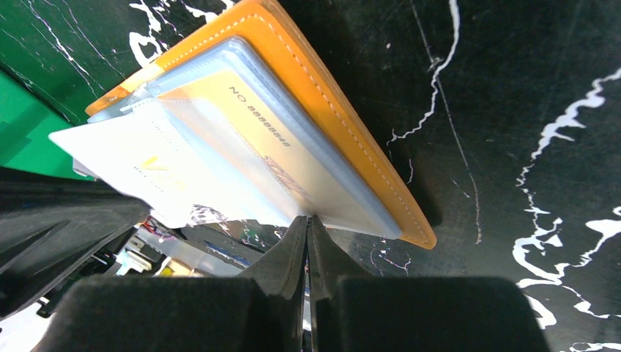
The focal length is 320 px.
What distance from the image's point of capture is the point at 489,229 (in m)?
0.104

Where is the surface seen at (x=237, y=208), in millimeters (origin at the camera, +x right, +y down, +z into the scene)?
(-41, 16, 177)

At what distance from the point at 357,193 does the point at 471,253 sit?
5.5 centimetres

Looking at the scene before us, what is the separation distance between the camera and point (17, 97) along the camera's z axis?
206 millimetres

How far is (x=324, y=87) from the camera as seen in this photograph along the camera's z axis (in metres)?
0.076

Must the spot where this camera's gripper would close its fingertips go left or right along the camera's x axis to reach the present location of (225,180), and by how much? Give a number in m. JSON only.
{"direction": "left", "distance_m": 0.040}

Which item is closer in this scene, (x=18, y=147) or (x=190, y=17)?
(x=190, y=17)

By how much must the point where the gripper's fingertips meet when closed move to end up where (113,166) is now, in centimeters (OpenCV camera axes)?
(-9.9, -2.5, 1.2)

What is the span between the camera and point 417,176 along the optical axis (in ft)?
0.326

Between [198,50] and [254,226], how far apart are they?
167mm

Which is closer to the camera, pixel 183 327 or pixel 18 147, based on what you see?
pixel 183 327

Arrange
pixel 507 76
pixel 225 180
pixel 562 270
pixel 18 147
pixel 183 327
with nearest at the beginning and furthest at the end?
1. pixel 183 327
2. pixel 507 76
3. pixel 562 270
4. pixel 225 180
5. pixel 18 147

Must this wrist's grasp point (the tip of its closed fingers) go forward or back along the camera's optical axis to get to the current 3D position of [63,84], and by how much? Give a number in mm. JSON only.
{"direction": "forward", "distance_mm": 24}

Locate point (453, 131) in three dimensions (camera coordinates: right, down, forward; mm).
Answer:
(35, -12, 78)

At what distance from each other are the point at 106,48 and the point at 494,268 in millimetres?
173

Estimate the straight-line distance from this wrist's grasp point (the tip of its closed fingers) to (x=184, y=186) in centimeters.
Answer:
7.3

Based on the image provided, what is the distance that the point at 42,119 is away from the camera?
0.215 metres

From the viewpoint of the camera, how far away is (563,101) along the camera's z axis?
0.197 feet

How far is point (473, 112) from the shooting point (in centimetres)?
7.1

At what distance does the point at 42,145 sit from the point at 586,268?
0.987 feet

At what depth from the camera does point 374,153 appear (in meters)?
0.090

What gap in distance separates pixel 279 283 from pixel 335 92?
4.7 centimetres

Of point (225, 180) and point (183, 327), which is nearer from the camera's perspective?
point (183, 327)

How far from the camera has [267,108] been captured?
8.7 centimetres

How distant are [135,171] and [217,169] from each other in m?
0.051

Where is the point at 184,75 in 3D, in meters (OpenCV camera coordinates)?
(-0.038, -0.031, 0.094)

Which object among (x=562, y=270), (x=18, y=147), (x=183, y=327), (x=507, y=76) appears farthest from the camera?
(x=18, y=147)
